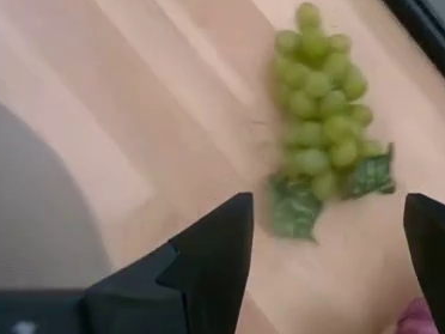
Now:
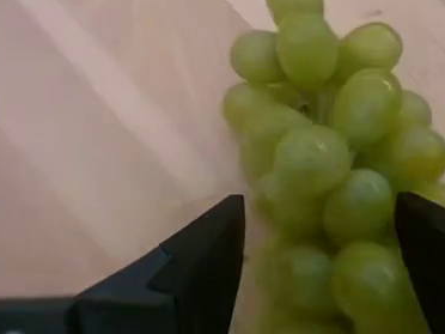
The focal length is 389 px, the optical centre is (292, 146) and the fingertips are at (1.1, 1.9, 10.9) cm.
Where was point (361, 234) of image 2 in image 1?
[336, 111]
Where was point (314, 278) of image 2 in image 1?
[313, 133]
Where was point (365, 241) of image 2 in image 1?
[338, 114]
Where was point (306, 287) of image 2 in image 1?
[310, 137]
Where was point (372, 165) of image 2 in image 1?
[339, 88]
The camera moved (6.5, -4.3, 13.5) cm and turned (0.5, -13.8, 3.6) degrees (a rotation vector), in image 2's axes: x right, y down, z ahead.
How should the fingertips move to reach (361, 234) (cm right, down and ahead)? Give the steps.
In image 1: (336, 111)
Lens distortion: small
Without the rotation = (336, 111) rotated by (-0.5, 13.8, -3.6) degrees = (433, 107)
Parallax in y = 107 - 234 = -127 px
Pixels from centre = 107 - 146 = -39 px
Depth = (focal length · move down - pixels from centre · move ahead) / parallax = (389 · (-4.3) - (-39) · 13.5) / (-127) = (-1672.7 - (-526.5)) / (-127) = -1146.2 / (-127) = 9.0 cm
Right of the camera = (x - centre x) · depth / focal length = (361 - 292) · 9.0 / 389 = 1.6 cm
Down from the camera = (y - centre y) · depth / focal length = (234 - 146) · 9.0 / 389 = 2.0 cm
From the fingertips = (right, down, depth) - fingertips = (1.6, 2.0, 9.0) - (1.1, 1.9, 10.9) = (0.5, 0.1, -1.9) cm
Between the fingers? yes
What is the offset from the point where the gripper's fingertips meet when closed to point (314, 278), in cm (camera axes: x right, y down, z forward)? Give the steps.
In image 1: (313, 133)
Lens distortion: small
Without the rotation = (313, 133) rotated by (-0.5, 13.8, -3.6) degrees = (409, 132)
Parallax in y = 132 - 278 = -146 px
Pixels from centre = 132 - 146 = -14 px
Depth = (focal length · move down - pixels from centre · move ahead) / parallax = (389 · (-4.3) - (-14) · 13.5) / (-146) = (-1672.7 - (-189)) / (-146) = -1483.7 / (-146) = 10.2 cm
Right of the camera = (x - centre x) · depth / focal length = (314 - 292) · 10.2 / 389 = 0.6 cm
Down from the camera = (y - centre y) · depth / focal length = (278 - 146) · 10.2 / 389 = 3.5 cm
From the fingertips = (right, down, depth) - fingertips = (0.6, 3.5, 10.2) - (1.1, 1.9, 10.9) = (-0.5, 1.6, -0.7) cm
Between the fingers? maybe
